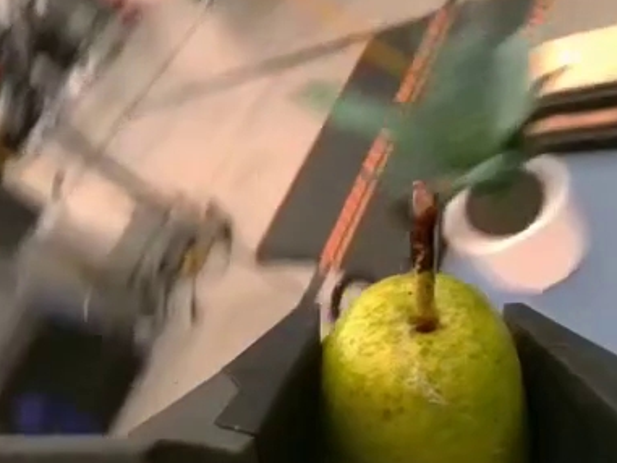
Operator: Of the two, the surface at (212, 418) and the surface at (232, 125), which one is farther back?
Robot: surface at (232, 125)
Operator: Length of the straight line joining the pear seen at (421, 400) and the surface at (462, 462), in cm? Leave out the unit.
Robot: 1.1
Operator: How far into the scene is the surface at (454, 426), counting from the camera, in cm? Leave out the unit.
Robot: 7.6
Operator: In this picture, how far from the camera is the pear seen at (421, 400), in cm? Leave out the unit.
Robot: 7.7
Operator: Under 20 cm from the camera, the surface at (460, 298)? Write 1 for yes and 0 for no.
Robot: 1
